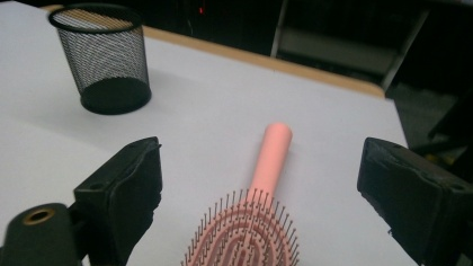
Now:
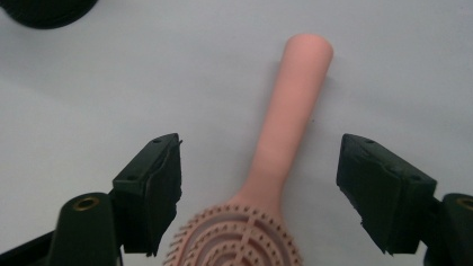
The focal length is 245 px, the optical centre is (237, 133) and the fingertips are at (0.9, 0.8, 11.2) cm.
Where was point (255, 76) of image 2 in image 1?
[245, 148]
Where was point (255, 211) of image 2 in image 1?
[257, 205]
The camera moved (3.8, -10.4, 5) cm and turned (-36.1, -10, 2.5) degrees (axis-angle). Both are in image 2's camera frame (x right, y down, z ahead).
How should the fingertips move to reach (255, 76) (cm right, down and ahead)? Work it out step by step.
In image 1: (245, 148)
Lens distortion: small
With the camera's turn undone = (245, 148) rotated by (36.1, 10, -2.5) degrees = (293, -28)
Disparity in y = -28 - 76 = -104 px
Pixels from centre = -28 - 133 = -161 px
Depth = (focal length * move down - pixels from centre * move ahead) / disparity = (245 * (-10.4) - (-161) * 5) / (-104) = (-2548 - (-805)) / (-104) = -1743 / (-104) = 16.8 cm
Right of the camera = (x - centre x) * depth / focal length = (255 - 237) * 16.8 / 245 = 1.2 cm
Down from the camera = (y - centre y) * depth / focal length = (76 - 133) * 16.8 / 245 = -3.9 cm
From the fingertips = (right, down, depth) - fingertips = (1.2, -3.9, 16.8) - (0.9, 0.8, 11.2) = (0.3, -4.7, 5.6) cm
Between the fingers? no
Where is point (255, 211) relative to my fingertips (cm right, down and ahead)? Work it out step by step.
In image 1: (257, 205)
Lens distortion: small
With the camera's turn undone = (257, 205) rotated by (36.1, 10, -2.5) degrees = (303, 42)
Disparity in y = 42 - 211 = -169 px
Pixels from centre = 42 - 133 = -91 px
Depth = (focal length * move down - pixels from centre * move ahead) / disparity = (245 * (-10.4) - (-91) * 5) / (-169) = (-2548 - (-455)) / (-169) = -2093 / (-169) = 12.4 cm
Right of the camera = (x - centre x) * depth / focal length = (255 - 237) * 12.4 / 245 = 0.9 cm
Down from the camera = (y - centre y) * depth / focal length = (211 - 133) * 12.4 / 245 = 3.9 cm
From the fingertips = (right, down, depth) - fingertips = (0.9, 3.9, 12.4) - (0.9, 0.8, 11.2) = (0.0, 3.1, 1.2) cm
Between the fingers? no
